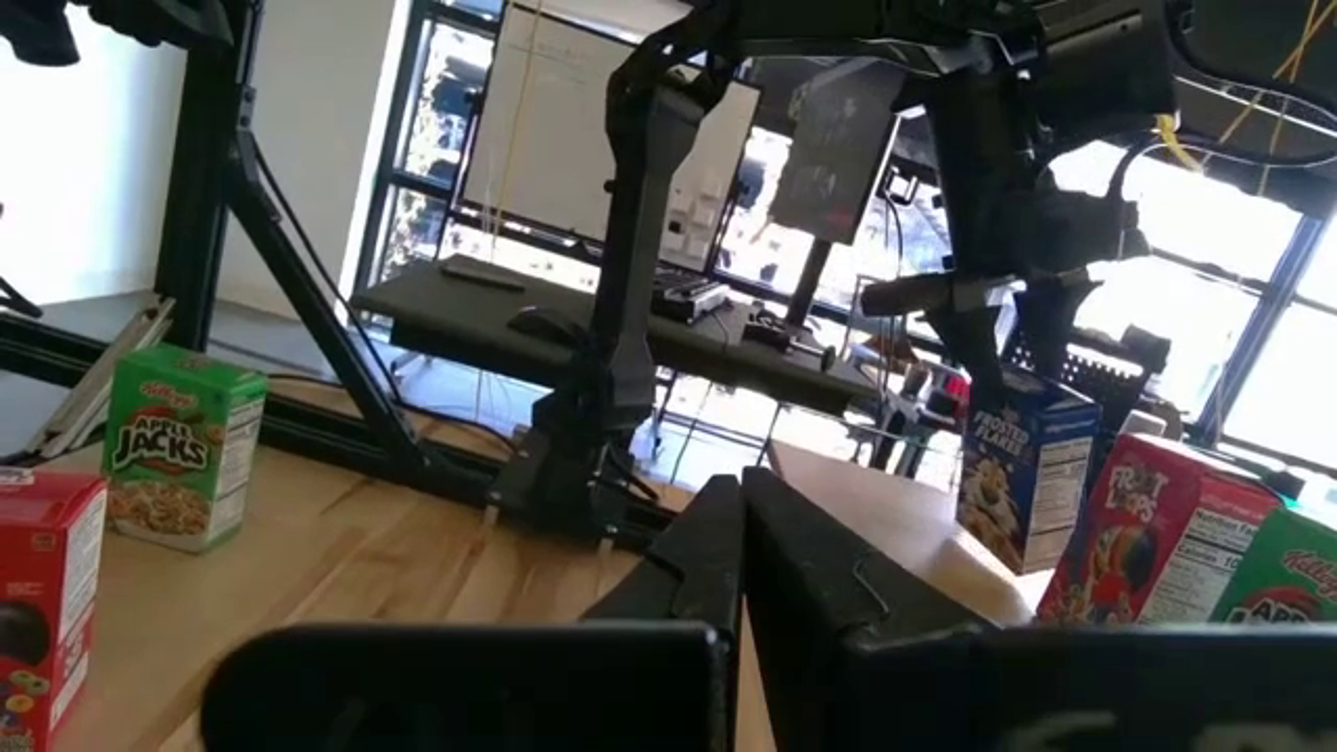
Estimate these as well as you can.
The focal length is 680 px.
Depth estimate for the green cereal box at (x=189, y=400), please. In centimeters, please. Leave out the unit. 42.2
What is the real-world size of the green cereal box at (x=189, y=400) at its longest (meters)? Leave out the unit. 0.127
